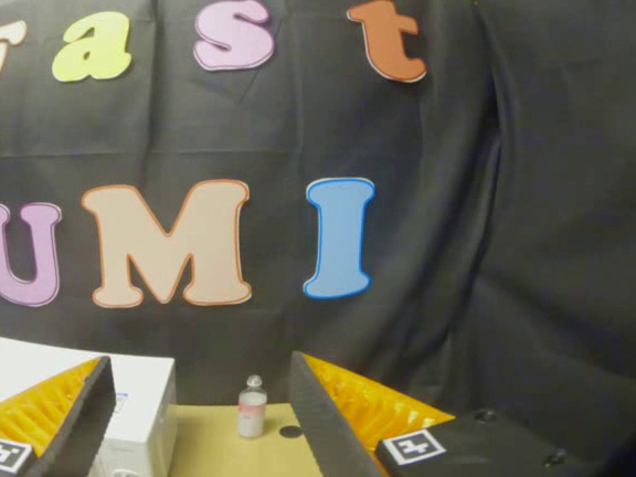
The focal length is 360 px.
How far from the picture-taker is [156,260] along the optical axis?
69.6 centimetres

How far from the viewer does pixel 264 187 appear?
0.73 m

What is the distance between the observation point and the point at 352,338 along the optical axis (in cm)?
83.9

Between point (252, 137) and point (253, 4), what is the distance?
0.41 m

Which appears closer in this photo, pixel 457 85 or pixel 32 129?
pixel 32 129

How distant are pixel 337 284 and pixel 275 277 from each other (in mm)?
143

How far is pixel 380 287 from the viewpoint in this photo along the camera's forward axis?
829mm

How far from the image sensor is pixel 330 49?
0.73 m

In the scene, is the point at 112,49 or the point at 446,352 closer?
the point at 112,49

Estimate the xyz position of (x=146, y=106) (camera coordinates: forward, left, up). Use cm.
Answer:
(65.2, 35.6, 32.9)

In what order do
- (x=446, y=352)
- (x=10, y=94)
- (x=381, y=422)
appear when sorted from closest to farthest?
1. (x=381, y=422)
2. (x=10, y=94)
3. (x=446, y=352)

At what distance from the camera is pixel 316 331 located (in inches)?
32.15

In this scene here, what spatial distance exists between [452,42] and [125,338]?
119.2cm

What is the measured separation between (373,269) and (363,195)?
19.1 centimetres

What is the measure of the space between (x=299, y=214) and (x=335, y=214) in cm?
7.8

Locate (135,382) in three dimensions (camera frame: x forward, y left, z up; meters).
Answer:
(0.506, 0.291, -0.292)

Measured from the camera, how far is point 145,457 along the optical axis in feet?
1.19

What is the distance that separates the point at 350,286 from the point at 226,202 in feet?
1.15

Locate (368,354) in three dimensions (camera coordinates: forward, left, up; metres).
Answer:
(0.865, -0.146, -0.332)

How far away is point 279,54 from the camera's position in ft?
2.34

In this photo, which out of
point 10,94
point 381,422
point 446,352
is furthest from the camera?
point 446,352

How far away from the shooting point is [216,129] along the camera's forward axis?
697 millimetres

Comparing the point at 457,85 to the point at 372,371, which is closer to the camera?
the point at 457,85
